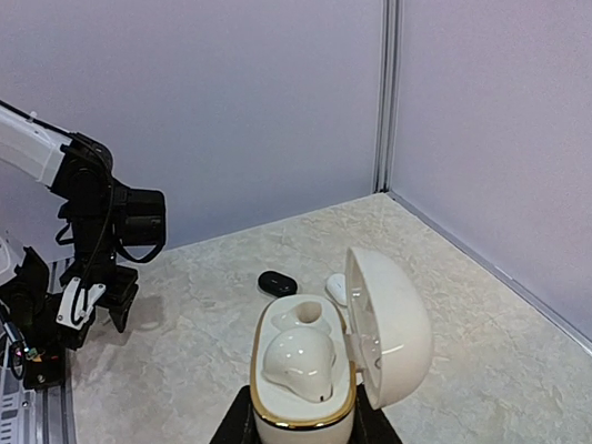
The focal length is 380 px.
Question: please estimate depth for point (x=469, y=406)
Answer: about 408 mm

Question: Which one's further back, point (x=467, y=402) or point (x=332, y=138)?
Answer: point (x=332, y=138)

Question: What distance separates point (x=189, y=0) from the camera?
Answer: about 550 mm

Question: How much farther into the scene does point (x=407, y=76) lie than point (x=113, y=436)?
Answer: about 365 mm

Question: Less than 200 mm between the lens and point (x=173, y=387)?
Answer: no

